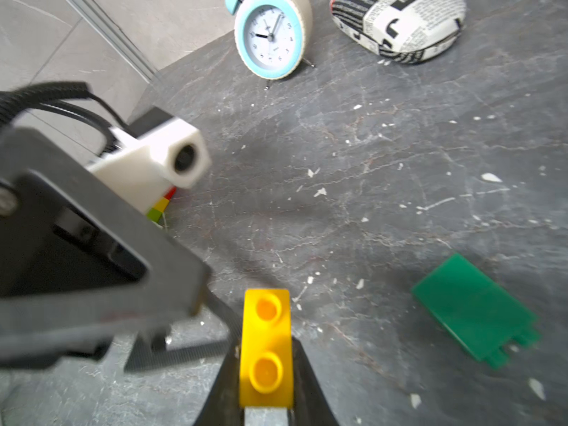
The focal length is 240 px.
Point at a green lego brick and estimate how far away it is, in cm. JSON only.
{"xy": [471, 314], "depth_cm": 11.8}
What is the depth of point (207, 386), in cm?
19.0
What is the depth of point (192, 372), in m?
0.20
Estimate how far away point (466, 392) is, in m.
0.12
